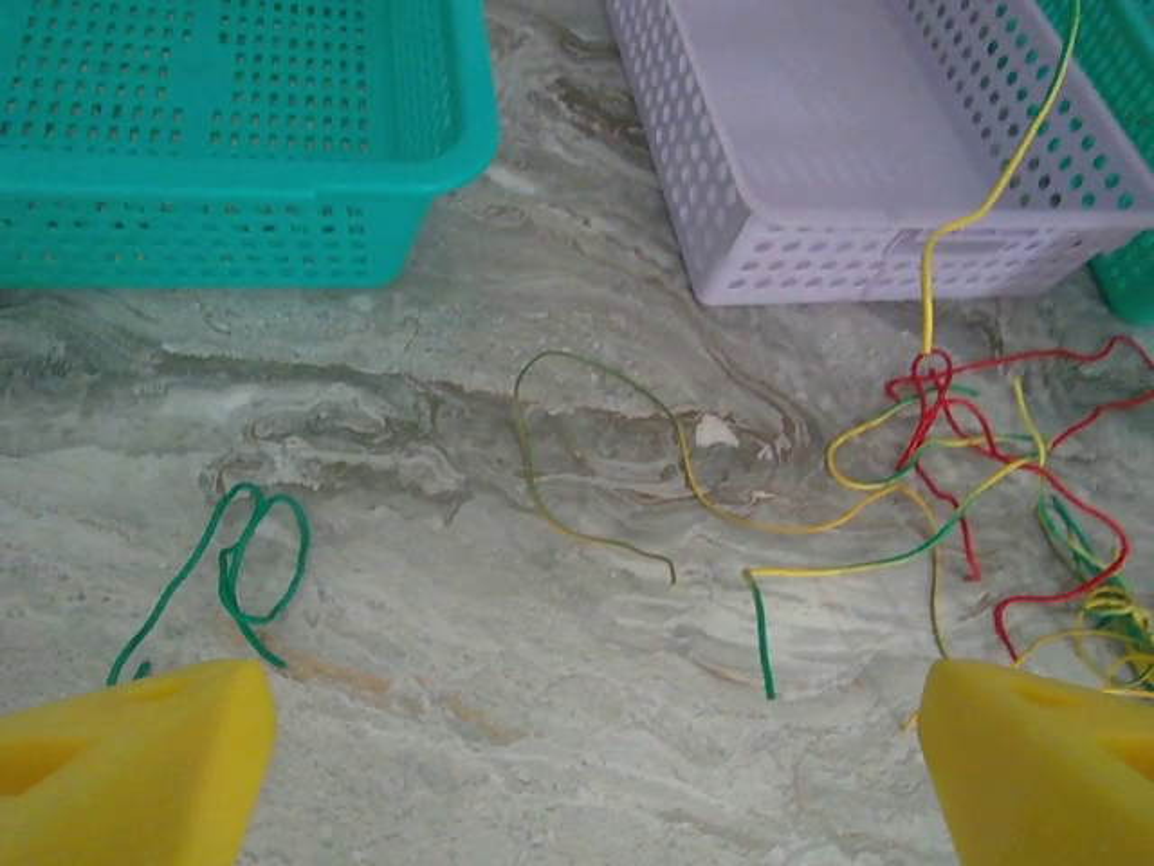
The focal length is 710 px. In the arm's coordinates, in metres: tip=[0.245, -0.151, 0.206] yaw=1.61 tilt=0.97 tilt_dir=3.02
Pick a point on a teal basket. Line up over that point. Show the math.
Teal basket: at (193, 143)
Spot straight below the gripper: (474, 779)
Error right in the image ≈ -0.164 m
Error up in the image ≈ 0.281 m
Image right, in the arm's axes = (cos(yaw), sin(yaw)) = (cos(1.61), sin(1.61)) = (-0.039, 0.999)
Image up, in the arm's axes = (-sin(yaw), cos(yaw)) = (-0.999, -0.039)
Move = error right * image right + error up * image up = -0.164 * (-0.039, 0.999) + 0.281 * (-0.999, -0.039) = (-0.274, -0.175) m
New position = tip + move = (0.245, -0.151) + (-0.274, -0.175) = (-0.029, -0.326) m
Length of the move = sqrt((-0.274)^2 + (-0.175)^2) = 0.325 m
Lined up to begin with (within 0.02 m)? 0.325 >= 0.02, so no
